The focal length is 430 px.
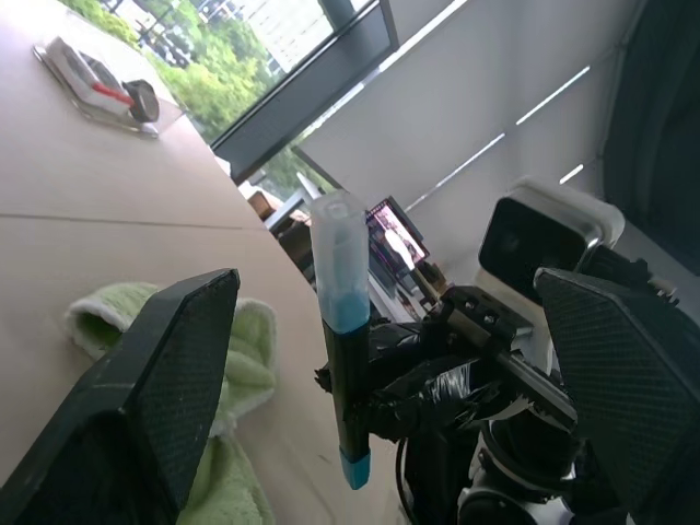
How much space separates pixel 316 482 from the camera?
1.197ft

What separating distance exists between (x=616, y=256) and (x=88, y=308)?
0.275 metres

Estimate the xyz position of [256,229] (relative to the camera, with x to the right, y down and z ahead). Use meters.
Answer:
(-0.157, -0.060, 0.726)

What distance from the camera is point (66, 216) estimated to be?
1.073ft

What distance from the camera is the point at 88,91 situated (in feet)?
1.520

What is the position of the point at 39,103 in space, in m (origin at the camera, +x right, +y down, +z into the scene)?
(-0.299, -0.157, 0.411)

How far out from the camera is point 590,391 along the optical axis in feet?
0.258

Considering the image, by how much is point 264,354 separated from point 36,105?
32.2cm

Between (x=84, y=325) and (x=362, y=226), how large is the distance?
0.762 ft

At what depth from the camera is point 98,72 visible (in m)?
0.500

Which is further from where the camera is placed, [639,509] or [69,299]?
[69,299]

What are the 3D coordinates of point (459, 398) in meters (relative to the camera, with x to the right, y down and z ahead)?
(0.038, 0.047, 0.150)

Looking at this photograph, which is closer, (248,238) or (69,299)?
(69,299)

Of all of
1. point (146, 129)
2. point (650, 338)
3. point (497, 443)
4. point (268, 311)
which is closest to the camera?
point (650, 338)

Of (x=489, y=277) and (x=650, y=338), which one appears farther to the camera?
(x=489, y=277)

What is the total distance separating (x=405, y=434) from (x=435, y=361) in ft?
0.093

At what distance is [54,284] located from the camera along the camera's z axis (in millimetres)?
270

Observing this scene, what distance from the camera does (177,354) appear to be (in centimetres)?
6.8

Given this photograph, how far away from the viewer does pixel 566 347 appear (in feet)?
0.291

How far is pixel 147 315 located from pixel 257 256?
571mm

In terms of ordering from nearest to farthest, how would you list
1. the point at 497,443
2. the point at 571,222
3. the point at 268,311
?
the point at 571,222
the point at 497,443
the point at 268,311

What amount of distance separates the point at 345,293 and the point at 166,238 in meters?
0.375

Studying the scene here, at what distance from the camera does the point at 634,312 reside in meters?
0.070
